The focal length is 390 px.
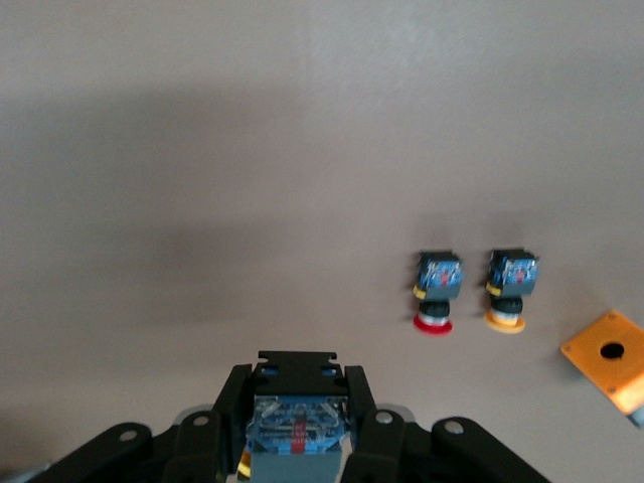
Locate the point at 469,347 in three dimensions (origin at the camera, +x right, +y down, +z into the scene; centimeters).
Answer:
(15.8, 11.4, 42.2)

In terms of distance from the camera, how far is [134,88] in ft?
0.950

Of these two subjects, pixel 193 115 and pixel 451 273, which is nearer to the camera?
pixel 193 115

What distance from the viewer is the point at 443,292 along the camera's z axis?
1.173 feet

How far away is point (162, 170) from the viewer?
0.316 m

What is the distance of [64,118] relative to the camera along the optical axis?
293 mm

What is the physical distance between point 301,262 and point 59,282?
21.6 cm

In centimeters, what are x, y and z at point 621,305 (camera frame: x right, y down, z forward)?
(32.4, 6.8, 42.0)

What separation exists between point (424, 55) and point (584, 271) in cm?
27.6

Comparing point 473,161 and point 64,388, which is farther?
point 64,388

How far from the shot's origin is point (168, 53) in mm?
282

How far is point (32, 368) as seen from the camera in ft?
1.234

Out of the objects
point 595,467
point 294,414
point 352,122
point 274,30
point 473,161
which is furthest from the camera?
point 595,467

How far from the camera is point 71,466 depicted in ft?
0.310

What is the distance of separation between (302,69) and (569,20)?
0.211 m

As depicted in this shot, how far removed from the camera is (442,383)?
43.9 cm

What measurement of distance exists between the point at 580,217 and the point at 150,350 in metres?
0.438

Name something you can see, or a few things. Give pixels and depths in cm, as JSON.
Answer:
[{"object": "orange box", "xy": [609, 356], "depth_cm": 39.3}, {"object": "red-capped button", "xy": [435, 292], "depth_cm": 35.7}, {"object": "yellow-capped button", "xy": [505, 323], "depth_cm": 37.9}]
